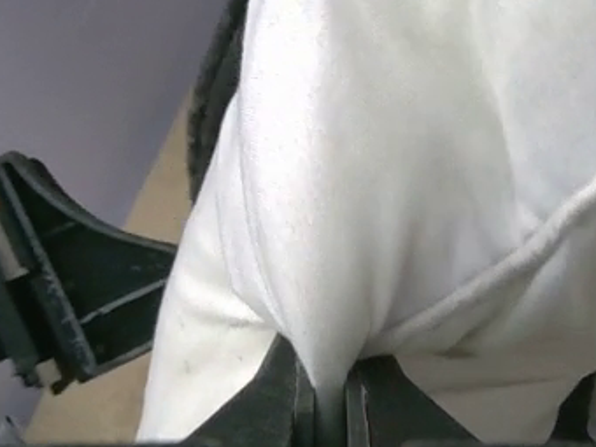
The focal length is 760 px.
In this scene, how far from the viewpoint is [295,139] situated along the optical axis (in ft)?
0.371

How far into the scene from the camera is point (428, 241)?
0.376 feet

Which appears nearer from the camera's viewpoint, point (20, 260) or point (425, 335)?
point (425, 335)

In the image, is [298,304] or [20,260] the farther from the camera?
[20,260]

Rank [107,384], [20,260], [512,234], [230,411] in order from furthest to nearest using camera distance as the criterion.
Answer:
[107,384] → [20,260] → [512,234] → [230,411]

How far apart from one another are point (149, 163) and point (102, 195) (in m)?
0.058

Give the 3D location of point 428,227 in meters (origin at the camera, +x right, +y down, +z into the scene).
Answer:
(0.020, 0.000, 0.114)

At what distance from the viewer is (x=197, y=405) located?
0.148 m

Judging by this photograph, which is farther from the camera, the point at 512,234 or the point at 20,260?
the point at 20,260

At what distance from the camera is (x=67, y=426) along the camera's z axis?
2.242ft

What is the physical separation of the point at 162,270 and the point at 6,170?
7.5cm

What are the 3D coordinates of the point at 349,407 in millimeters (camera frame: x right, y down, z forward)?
(7, 23, 97)

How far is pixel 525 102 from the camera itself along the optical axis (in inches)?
4.45

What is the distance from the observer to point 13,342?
0.980 ft

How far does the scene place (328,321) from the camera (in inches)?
4.29

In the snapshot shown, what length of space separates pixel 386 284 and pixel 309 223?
0.048ft

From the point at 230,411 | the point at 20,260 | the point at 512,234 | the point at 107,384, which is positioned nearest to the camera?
the point at 230,411

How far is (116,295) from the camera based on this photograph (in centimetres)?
32.3

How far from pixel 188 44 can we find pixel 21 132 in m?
0.193

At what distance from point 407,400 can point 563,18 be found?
59 mm

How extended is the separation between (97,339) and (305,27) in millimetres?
232

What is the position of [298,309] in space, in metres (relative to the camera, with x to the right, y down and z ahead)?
(0.000, 0.012, 0.110)

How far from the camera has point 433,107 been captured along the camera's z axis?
115 mm
